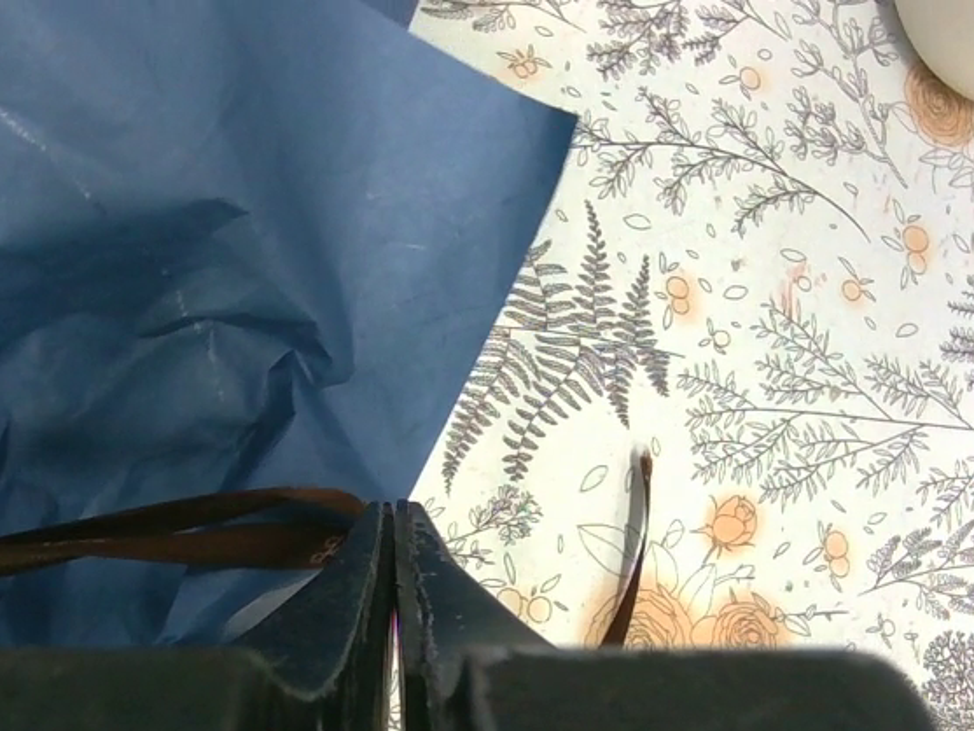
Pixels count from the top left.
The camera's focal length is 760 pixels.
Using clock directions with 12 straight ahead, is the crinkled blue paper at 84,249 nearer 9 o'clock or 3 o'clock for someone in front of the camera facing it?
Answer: 3 o'clock
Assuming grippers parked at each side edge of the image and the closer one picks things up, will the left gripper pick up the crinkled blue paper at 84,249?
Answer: yes
